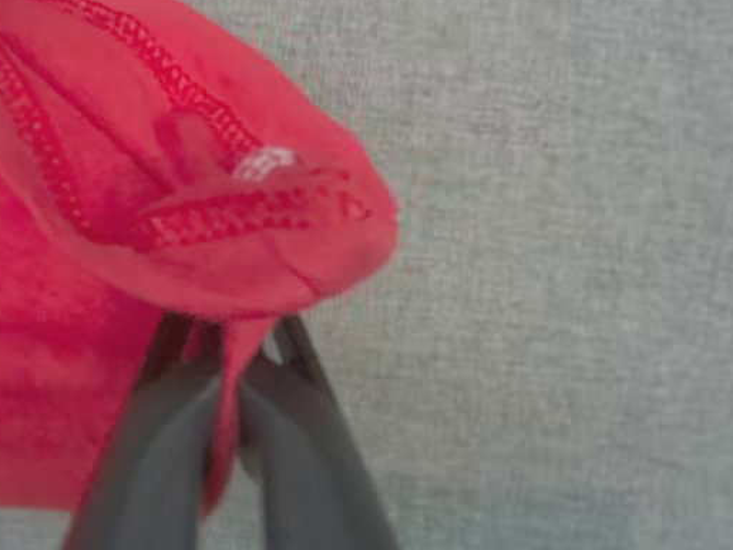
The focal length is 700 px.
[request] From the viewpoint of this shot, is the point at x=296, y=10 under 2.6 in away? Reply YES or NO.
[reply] NO
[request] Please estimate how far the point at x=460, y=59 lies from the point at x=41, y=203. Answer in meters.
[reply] 0.09
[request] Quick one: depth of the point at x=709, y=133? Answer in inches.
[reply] 7
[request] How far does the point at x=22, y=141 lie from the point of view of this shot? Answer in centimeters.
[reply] 13
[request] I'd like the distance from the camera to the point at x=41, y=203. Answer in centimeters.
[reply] 13
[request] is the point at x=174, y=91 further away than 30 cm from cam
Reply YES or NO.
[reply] NO
